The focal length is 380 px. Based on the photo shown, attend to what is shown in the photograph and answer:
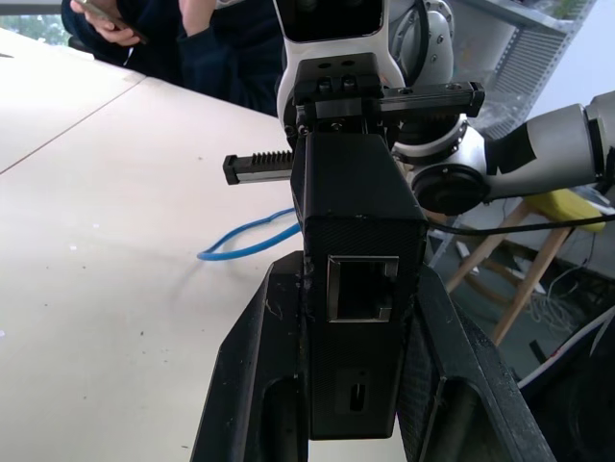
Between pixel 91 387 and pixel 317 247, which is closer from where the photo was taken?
pixel 317 247

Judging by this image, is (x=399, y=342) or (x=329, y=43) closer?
(x=399, y=342)

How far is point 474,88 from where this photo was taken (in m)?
0.138

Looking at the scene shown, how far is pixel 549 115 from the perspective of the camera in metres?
0.290

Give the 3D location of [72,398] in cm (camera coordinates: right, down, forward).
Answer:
(-12.6, 8.7, 20.0)

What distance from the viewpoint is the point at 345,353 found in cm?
7.4

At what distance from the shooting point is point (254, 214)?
1.325 ft

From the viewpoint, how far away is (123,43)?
2.365 ft

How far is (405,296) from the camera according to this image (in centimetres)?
7.0

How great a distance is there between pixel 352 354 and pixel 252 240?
30.1cm

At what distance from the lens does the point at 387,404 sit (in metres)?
0.078

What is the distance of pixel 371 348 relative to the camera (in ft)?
0.240

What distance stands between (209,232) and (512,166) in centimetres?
26.5

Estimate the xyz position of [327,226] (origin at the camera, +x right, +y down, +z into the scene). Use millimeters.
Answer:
(3, -1, 65)

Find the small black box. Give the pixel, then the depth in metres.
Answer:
(357, 202), 0.069 metres

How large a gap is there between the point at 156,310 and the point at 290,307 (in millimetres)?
223

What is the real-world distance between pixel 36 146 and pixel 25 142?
0.010 meters

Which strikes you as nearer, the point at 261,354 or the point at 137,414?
the point at 261,354
